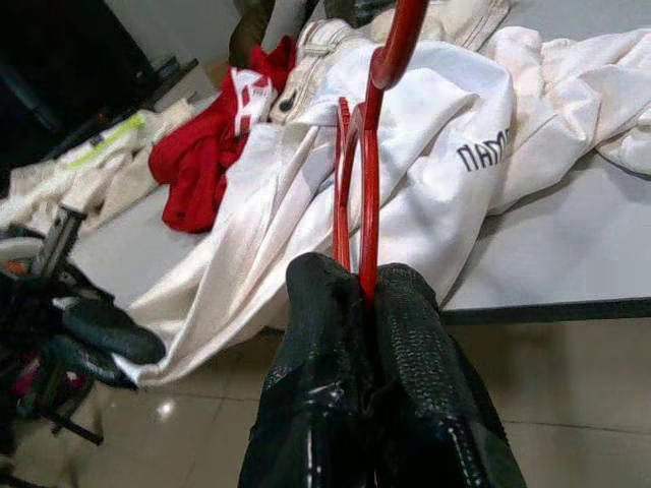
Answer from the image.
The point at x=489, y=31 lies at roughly 49.0 centimeters from the camera.
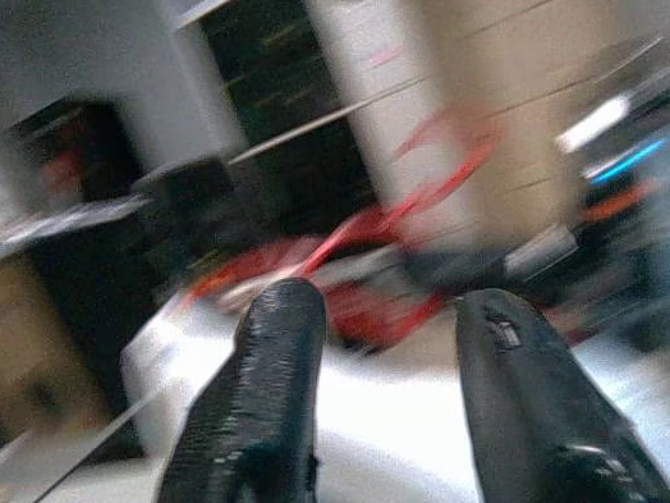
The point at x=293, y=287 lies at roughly 9.2 centimeters from the camera.
